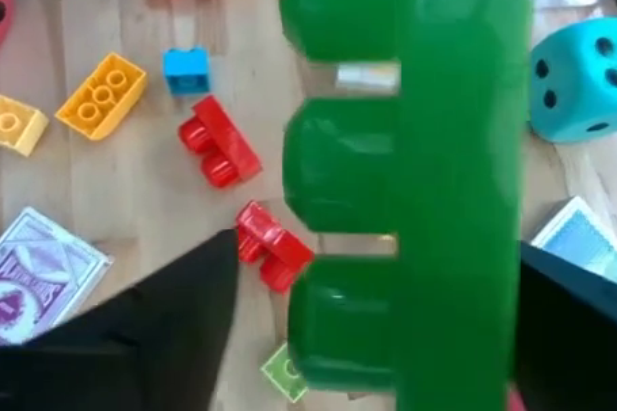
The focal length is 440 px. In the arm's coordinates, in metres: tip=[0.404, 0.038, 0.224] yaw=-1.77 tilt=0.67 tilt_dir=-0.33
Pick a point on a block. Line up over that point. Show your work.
Block: at (414, 168)
Spot straight below the gripper: (365, 252)
Error right in the picture ≈ -0.001 m
Error up in the picture ≈ 0.006 m
Picture right, in the arm's axes = (cos(yaw), sin(yaw)) = (cos(-1.77), sin(-1.77)) = (-0.198, -0.980)
Picture up, in the arm's axes = (-sin(yaw), cos(yaw)) = (0.980, -0.198)
Move = error right × picture right + error up × picture up = -0.001 × (-0.198, -0.980) + 0.006 × (0.980, -0.198) = (0.006, 0.000) m
New position = tip + move = (0.404, 0.038) + (0.006, 0.000) = (0.410, 0.038) m
Distance to move = √(0.006² + 0.000²) = 0.006 m
Lined up before the move (within 0.02 m)? 0.006 < 0.02, so yes
